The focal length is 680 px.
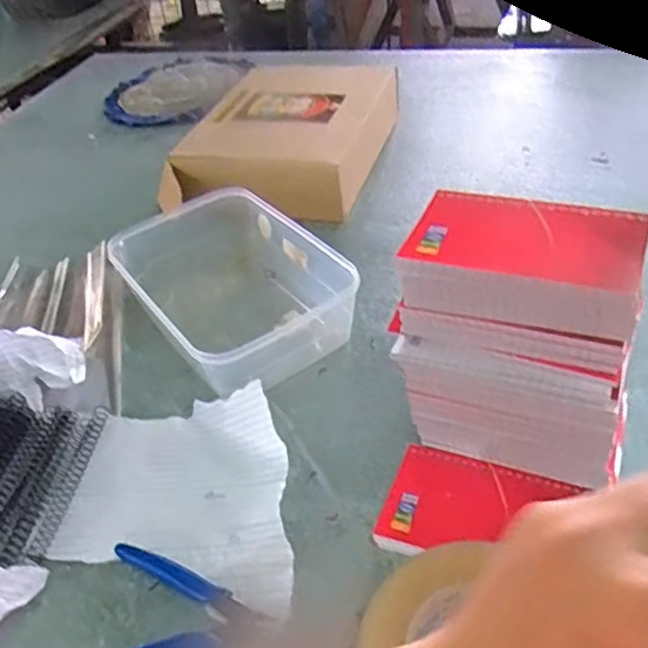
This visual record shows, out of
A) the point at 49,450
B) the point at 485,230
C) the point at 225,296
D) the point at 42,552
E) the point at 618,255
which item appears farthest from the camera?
the point at 225,296

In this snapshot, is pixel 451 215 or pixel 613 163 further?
pixel 613 163

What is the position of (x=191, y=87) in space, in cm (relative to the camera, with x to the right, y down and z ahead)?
(-23.0, -41.1, 119.0)

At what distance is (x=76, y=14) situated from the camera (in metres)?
2.476

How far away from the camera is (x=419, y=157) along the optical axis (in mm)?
893

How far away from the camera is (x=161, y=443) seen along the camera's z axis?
553 mm

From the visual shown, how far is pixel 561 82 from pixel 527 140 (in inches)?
8.95

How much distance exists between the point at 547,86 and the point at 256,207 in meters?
0.594

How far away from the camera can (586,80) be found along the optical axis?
41.52 inches

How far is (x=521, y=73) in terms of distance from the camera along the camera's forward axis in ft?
3.701

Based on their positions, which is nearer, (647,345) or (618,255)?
(618,255)

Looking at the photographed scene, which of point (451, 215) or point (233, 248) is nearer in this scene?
point (451, 215)

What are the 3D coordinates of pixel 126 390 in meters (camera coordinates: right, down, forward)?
(-0.179, 0.060, 0.618)

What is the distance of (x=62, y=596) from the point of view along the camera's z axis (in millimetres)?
466

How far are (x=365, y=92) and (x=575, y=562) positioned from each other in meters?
0.812

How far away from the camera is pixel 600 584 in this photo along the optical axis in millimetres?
160

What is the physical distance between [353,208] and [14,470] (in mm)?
460

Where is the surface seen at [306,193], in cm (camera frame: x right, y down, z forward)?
(-1.9, -14.9, 77.9)

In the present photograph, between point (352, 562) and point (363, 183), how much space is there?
507 mm

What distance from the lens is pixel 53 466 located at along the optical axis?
54.1 cm

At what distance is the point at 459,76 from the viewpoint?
1140mm

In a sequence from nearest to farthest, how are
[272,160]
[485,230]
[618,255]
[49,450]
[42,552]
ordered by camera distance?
[618,255], [485,230], [42,552], [49,450], [272,160]

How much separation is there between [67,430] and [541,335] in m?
0.389
